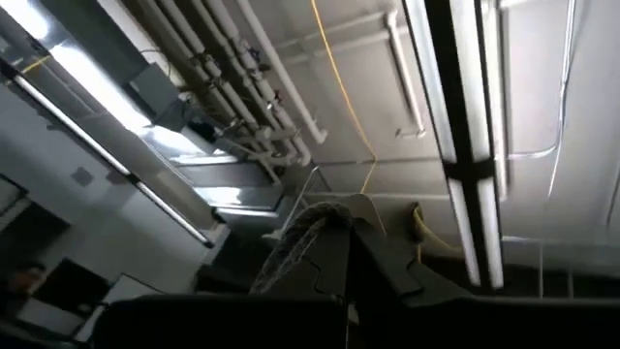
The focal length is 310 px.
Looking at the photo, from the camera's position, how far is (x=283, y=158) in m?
2.43

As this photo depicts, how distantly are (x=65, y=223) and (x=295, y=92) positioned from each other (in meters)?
2.58

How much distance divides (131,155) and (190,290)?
5.618 ft

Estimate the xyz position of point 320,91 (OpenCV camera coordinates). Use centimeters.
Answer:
(5.0, -58.2, 212.5)

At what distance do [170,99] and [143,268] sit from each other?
199.7cm

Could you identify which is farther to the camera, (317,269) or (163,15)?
(163,15)

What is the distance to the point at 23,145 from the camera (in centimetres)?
279.4

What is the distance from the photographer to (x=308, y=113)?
2.16m

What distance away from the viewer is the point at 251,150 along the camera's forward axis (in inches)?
96.66

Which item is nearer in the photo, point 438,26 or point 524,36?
point 438,26

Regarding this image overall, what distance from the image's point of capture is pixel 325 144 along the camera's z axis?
250.4 cm

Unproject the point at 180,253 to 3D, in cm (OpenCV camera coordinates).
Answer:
(-151.8, 87.2, 359.0)

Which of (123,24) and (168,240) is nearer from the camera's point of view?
(123,24)

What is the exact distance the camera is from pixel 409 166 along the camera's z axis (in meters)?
2.32

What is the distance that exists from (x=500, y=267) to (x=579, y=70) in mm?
1084

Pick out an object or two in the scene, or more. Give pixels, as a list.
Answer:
- towel (302, 231)

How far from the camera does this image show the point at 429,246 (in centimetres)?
285.1

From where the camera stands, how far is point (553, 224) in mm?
2270
